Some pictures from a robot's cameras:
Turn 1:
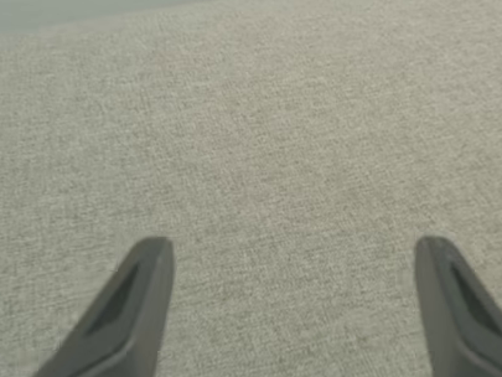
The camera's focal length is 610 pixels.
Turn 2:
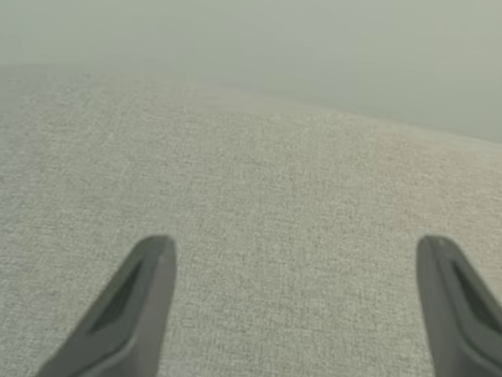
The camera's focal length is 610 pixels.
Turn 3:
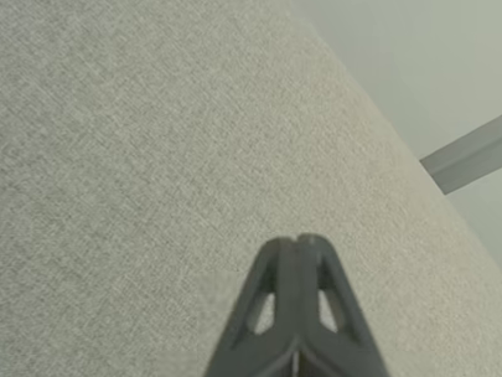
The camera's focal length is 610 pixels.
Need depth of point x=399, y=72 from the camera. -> Approximately 79.3 cm
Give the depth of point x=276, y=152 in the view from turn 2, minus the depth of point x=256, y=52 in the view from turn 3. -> 5.9 cm
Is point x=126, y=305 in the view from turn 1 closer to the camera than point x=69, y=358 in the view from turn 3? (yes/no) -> Yes
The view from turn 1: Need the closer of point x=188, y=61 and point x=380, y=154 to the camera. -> Point x=380, y=154
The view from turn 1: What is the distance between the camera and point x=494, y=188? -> Approximately 21.0 cm
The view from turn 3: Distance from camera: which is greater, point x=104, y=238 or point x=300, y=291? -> Point x=104, y=238
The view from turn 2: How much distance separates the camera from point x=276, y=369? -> Approximately 26.0 cm
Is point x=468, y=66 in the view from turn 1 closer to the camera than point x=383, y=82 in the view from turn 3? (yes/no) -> Yes
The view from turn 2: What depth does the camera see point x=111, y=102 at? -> Approximately 46.2 cm
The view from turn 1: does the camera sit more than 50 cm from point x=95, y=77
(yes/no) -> No
